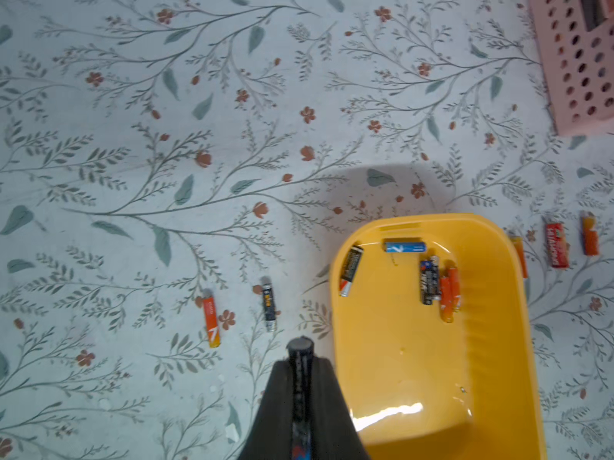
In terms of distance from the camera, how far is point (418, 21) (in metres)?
0.289

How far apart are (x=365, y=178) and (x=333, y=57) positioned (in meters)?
0.128

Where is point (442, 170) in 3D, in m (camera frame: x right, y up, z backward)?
(0.147, 0.061, -0.279)

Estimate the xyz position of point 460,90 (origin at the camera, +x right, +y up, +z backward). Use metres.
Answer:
(0.173, 0.148, -0.287)

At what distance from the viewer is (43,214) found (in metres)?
0.238

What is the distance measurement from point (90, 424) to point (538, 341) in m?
0.444

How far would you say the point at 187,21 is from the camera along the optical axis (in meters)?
0.263

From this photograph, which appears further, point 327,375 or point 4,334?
point 4,334

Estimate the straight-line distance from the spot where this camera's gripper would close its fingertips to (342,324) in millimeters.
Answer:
164

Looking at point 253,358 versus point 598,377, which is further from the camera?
point 598,377

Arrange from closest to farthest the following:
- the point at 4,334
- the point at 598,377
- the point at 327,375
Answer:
the point at 327,375
the point at 4,334
the point at 598,377

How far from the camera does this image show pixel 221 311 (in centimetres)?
24.9

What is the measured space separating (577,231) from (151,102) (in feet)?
1.560

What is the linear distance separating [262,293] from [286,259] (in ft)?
0.126

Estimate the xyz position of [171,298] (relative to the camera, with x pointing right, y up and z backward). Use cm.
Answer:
(-12.7, -6.1, -24.5)

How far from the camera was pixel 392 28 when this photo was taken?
285 mm

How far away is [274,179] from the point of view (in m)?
0.262

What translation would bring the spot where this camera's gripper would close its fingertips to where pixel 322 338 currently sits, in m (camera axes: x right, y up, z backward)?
(0.014, -0.051, -0.160)

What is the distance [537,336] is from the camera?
0.276 m

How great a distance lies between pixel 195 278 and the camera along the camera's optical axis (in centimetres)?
24.8

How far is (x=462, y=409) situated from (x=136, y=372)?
317 millimetres

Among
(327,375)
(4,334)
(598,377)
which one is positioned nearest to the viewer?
(327,375)

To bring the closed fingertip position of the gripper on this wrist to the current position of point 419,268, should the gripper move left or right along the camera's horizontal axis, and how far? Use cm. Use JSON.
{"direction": "right", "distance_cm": 11.6}

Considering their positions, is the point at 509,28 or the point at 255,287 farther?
the point at 509,28

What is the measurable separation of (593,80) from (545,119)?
0.150 ft

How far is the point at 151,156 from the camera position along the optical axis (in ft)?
0.825

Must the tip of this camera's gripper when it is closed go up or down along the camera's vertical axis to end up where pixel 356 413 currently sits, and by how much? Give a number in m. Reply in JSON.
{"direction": "down", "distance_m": 0.115}
